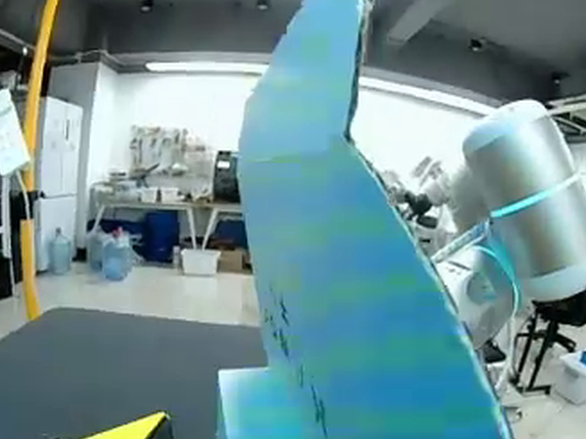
- Given point <138, 103> and point <493, 15>, return the one closer to the camera.
- point <493, 15>
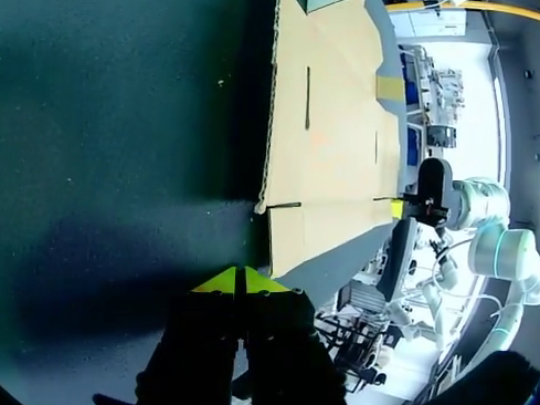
- Given point <330, 349> and point <215, 251>, return the one closer to the camera.
- point <215, 251>
